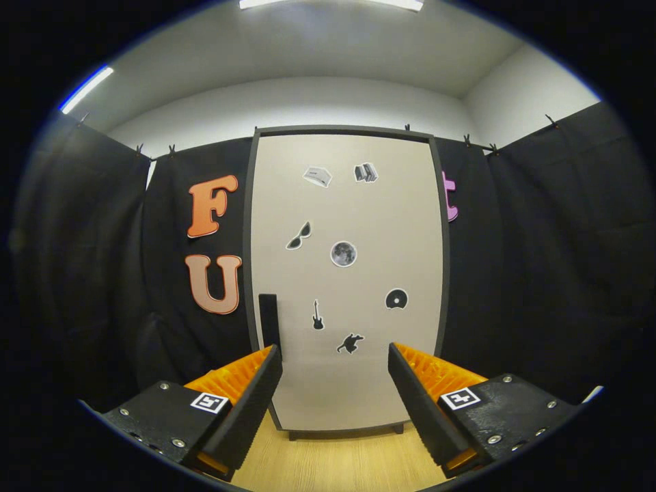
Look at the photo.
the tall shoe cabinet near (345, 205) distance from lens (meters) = 0.36
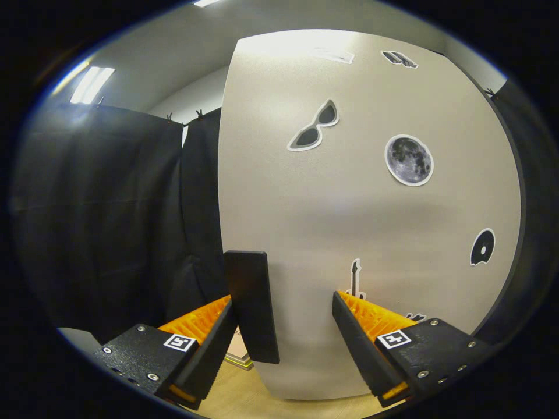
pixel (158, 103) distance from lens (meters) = 1.29
